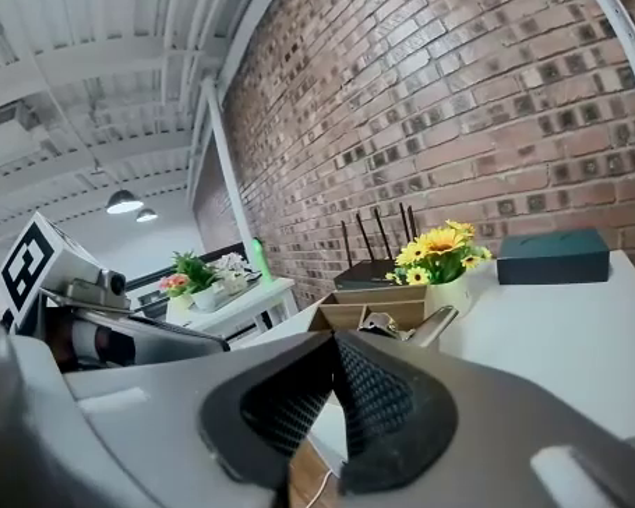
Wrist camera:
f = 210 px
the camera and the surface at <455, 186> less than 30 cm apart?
no
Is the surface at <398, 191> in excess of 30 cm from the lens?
yes
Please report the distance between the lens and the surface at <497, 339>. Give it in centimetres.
25.8
